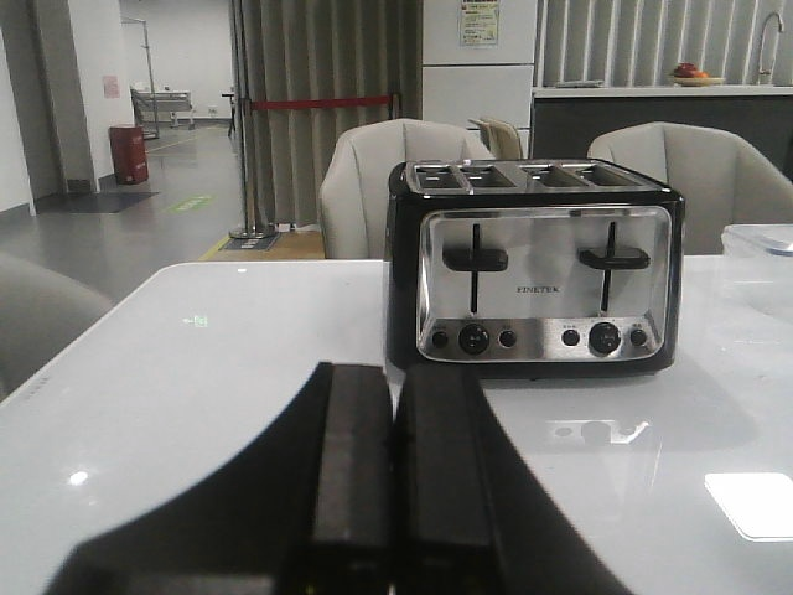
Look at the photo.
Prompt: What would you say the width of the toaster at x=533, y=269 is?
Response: About 253 millimetres.

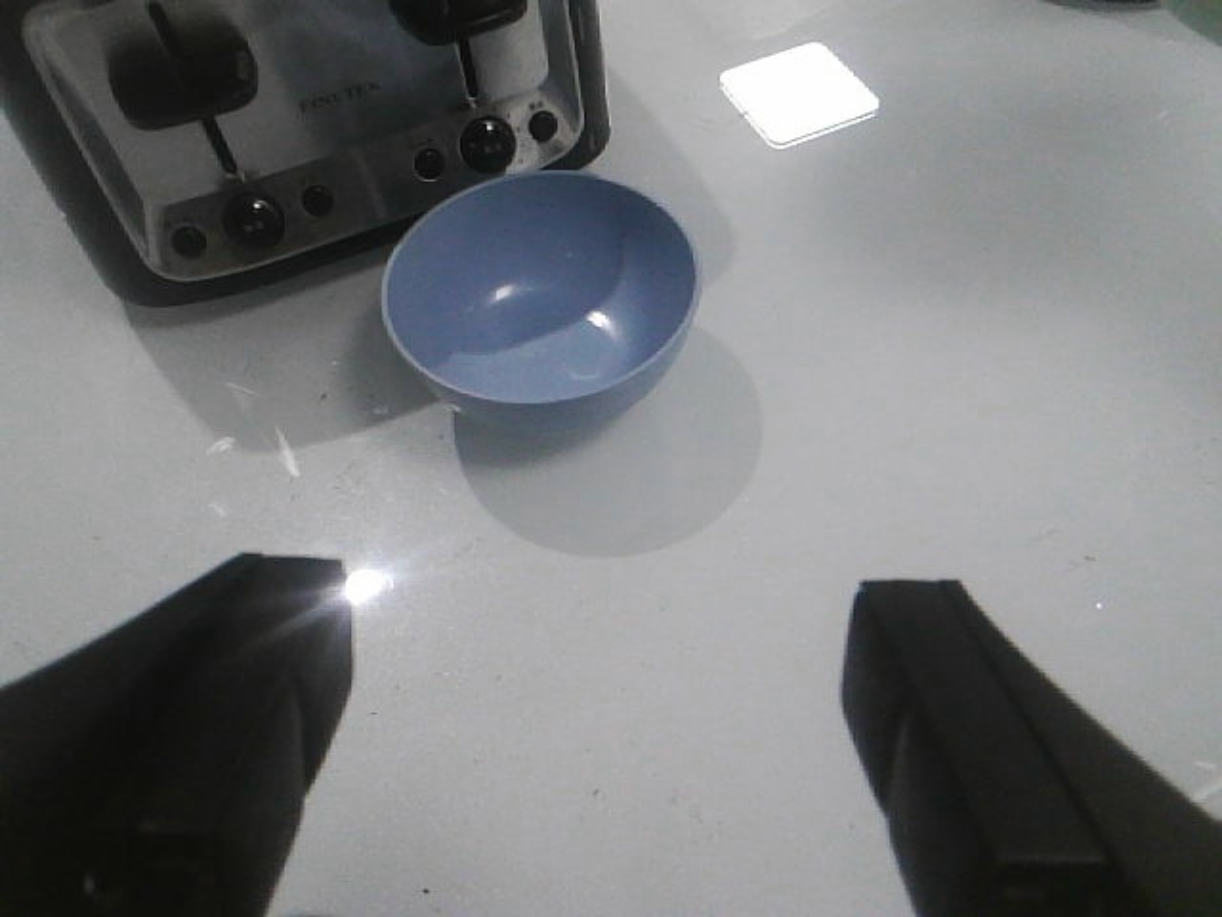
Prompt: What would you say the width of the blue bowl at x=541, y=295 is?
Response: About 130 millimetres.

